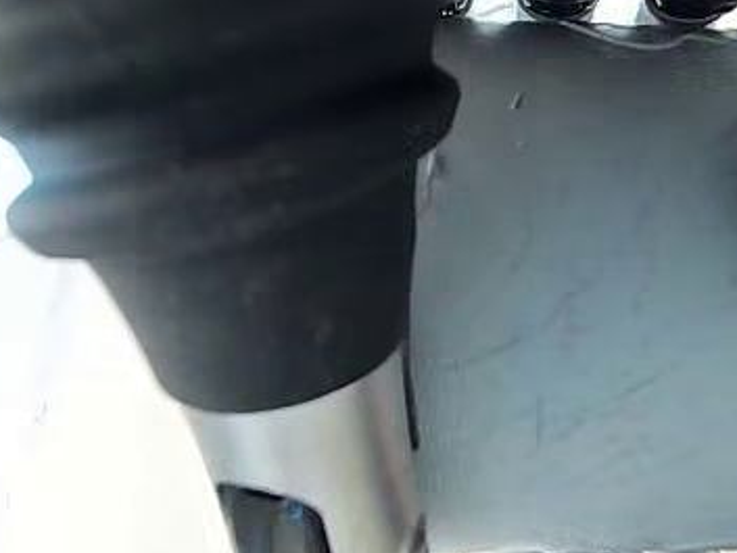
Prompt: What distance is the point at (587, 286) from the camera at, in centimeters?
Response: 9.2 cm

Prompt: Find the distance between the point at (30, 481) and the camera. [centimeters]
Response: 64.3 cm

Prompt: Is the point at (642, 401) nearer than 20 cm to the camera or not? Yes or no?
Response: yes

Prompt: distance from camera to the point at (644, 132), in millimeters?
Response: 91 mm

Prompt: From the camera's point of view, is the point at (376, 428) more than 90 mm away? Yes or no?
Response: no

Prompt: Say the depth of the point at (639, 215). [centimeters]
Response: 9.1 cm

